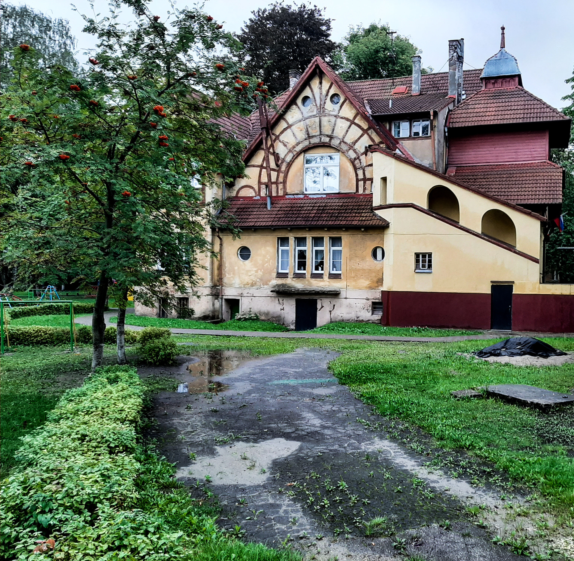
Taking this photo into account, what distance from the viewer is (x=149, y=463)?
22.5 ft

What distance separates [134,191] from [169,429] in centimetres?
493

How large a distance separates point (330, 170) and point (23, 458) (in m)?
22.5

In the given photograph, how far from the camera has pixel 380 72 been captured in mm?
39781

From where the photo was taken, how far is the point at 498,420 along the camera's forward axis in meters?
8.58

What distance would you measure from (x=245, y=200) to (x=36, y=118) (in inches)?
721

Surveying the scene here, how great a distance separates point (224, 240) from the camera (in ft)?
89.0

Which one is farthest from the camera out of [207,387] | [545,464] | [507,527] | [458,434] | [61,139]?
[207,387]

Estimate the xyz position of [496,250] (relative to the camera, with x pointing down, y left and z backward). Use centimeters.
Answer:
(-125, -873, -2203)

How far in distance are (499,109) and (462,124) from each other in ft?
6.65

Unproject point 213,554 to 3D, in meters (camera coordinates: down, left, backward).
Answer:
(2.20, 0.59, -4.25)

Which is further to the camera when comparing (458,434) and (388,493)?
(458,434)

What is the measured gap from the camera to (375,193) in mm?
24391

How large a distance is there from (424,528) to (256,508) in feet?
5.78

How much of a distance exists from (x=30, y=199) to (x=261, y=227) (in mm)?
16358

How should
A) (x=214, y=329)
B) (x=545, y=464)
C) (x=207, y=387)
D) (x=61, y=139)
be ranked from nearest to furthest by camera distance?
(x=545, y=464), (x=61, y=139), (x=207, y=387), (x=214, y=329)

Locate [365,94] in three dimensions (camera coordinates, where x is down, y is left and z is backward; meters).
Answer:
(-10.67, -4.50, -30.22)

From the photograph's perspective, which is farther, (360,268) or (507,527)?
(360,268)

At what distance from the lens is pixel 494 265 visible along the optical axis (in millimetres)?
22094

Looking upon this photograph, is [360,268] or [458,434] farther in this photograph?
[360,268]

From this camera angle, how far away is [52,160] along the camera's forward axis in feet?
28.4

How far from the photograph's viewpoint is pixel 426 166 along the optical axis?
24984mm

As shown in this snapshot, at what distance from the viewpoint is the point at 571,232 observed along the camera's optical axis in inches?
1291
